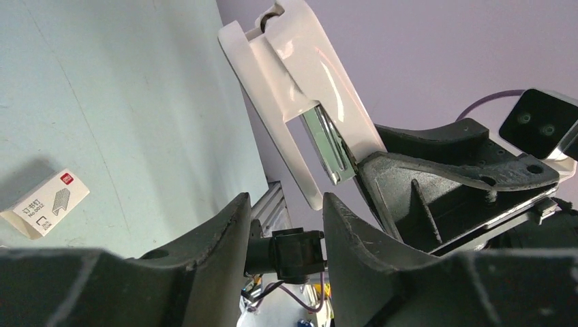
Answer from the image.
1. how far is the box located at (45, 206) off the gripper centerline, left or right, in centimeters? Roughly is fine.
left 19
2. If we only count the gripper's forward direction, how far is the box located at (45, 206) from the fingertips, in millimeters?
40
